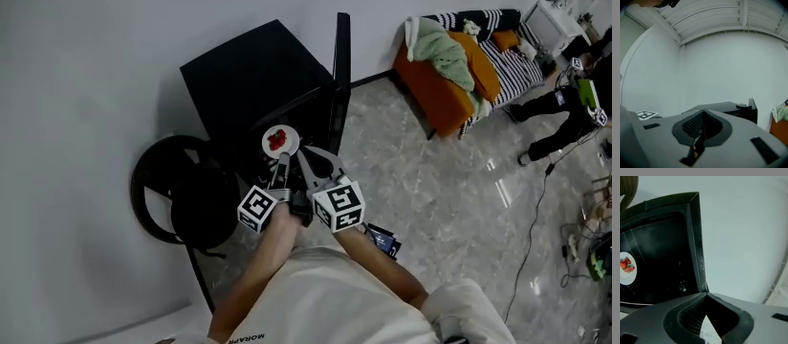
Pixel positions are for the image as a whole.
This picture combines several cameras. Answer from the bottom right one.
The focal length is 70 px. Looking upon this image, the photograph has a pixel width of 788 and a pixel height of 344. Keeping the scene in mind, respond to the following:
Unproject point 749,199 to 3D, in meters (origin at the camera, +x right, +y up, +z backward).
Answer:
(0.480, 0.639, -0.569)

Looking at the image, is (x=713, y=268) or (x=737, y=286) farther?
(x=737, y=286)

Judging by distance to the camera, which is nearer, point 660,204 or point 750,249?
point 660,204

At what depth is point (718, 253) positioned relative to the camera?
0.83 meters

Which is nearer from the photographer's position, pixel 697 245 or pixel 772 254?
pixel 697 245

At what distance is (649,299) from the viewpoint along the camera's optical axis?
0.977ft

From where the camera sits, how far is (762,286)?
1.29m

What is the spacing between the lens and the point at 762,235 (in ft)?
2.58

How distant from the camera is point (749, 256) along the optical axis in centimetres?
90.8

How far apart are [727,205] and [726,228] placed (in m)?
0.22

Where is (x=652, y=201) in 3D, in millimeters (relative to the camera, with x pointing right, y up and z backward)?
(-100, 113, -103)

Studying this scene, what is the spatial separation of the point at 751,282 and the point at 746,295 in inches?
14.33

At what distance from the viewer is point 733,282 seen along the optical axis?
1081 millimetres

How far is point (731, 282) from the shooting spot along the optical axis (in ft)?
3.55

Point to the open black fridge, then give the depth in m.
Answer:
[652,254], 0.445 m

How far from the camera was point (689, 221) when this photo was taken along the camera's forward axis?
0.14 m

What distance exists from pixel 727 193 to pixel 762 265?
3.770 ft

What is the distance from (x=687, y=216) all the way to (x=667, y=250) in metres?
0.39
